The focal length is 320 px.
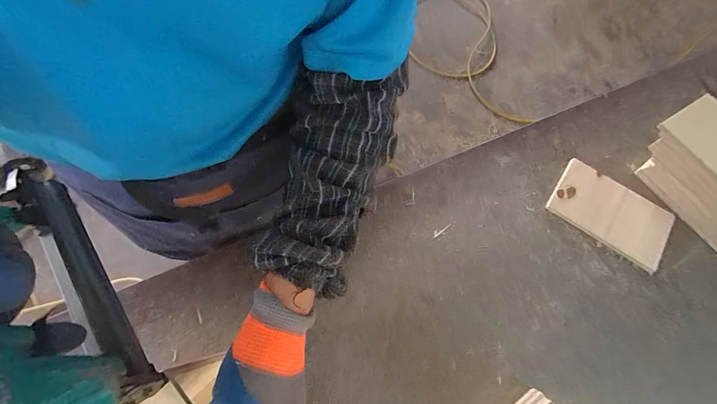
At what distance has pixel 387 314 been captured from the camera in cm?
47.4

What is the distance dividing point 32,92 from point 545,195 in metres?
0.642

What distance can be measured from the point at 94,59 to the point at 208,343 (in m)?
0.387

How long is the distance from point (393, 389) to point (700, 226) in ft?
1.926

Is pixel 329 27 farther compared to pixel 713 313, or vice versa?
pixel 713 313

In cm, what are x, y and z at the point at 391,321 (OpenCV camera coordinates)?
(4.8, 17.5, 47.1)

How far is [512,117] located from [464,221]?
1229 millimetres

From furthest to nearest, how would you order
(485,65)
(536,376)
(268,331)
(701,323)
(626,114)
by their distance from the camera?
(485,65) > (626,114) > (701,323) > (536,376) > (268,331)

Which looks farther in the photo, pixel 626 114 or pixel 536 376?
pixel 626 114

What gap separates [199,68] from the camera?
9.14 inches

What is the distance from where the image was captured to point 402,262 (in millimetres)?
506

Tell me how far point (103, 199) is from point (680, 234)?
0.913 m

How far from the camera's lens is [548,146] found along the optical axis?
609mm

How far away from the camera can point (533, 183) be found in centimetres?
56.8

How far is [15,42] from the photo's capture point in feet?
0.596

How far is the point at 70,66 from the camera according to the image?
19.8cm

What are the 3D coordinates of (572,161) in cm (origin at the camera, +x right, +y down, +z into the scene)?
(38.6, -7.3, 58.2)

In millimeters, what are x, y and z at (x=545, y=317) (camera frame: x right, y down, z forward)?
(285, 176, 490)

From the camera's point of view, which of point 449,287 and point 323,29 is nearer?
point 323,29

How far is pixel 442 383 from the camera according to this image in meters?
0.453

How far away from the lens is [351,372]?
44.7cm

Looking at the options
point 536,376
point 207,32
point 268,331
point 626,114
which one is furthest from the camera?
point 626,114

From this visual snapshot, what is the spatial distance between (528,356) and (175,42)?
554 millimetres
